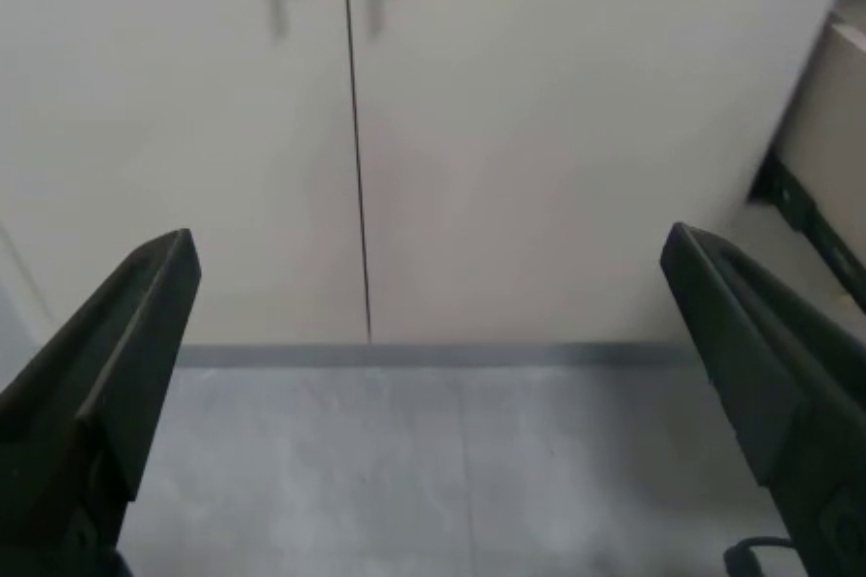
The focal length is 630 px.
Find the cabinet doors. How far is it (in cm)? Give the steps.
Location: (547, 93)
Opposite edges: (361, 130), (773, 130)
Size in the image = 773 - 361 = 412 px
Real size ≈ 40.8 cm
Depth = focal length × real size / size in the image = 630 × 40.8 / 412 = 62.4 cm
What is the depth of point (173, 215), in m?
0.68
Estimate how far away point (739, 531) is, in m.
0.75
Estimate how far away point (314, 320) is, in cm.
80.5
